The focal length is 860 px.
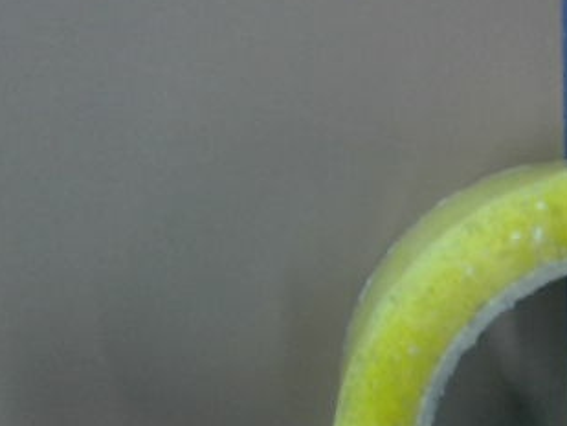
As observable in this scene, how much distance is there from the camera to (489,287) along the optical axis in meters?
0.15

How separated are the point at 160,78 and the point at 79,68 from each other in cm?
1.7

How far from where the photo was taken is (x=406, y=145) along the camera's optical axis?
19.5 cm

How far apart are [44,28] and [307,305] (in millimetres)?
83

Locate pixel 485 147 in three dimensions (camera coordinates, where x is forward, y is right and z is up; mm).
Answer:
(193, 46, 15)

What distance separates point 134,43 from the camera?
0.653 ft

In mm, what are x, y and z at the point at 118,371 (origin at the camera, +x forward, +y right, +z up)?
(205, -38, -37)

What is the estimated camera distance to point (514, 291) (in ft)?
0.48

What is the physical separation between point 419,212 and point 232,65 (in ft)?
0.17

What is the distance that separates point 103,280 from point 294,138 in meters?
0.05

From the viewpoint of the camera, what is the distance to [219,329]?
0.20 m

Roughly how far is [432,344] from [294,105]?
0.07 metres

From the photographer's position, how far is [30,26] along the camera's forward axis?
201 millimetres

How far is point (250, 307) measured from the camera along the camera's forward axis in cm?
20.1

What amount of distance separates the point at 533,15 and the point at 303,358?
3.69 inches

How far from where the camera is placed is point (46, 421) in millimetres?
207

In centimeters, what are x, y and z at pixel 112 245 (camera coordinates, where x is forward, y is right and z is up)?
(20.3, -3.8, -0.8)

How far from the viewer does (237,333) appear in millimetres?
201
